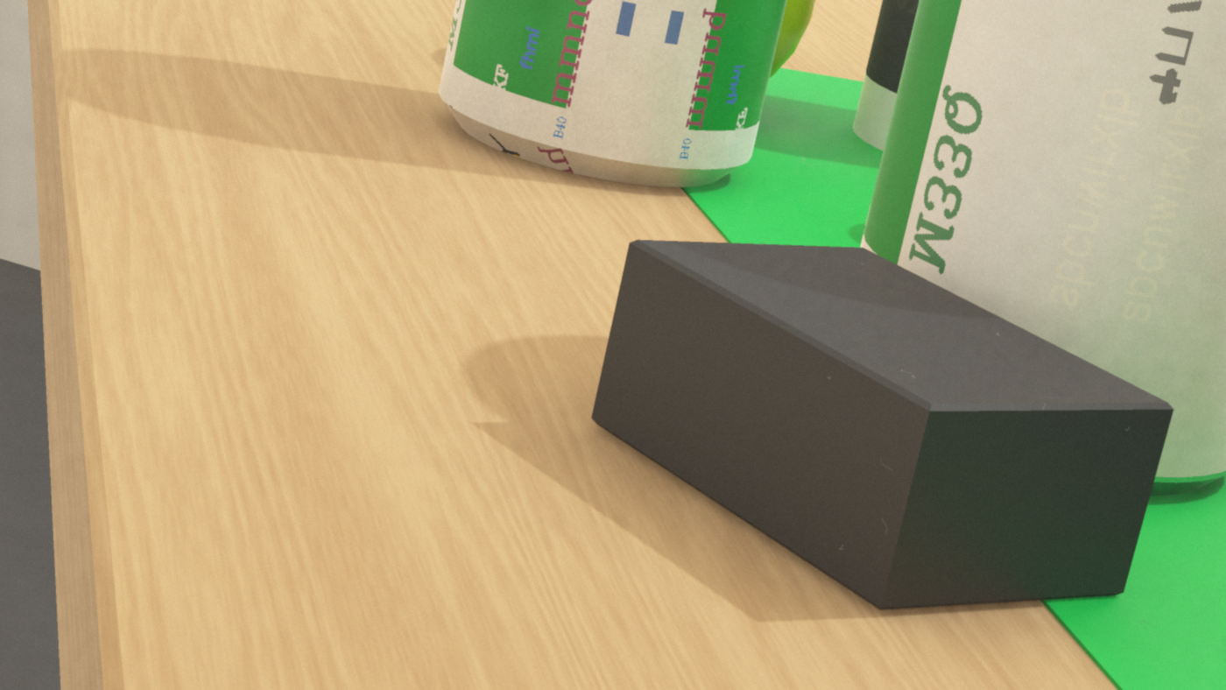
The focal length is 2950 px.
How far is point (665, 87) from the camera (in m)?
0.637
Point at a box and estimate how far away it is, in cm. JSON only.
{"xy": [880, 423], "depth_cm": 41.9}
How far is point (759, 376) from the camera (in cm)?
44.1
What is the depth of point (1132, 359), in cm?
48.7
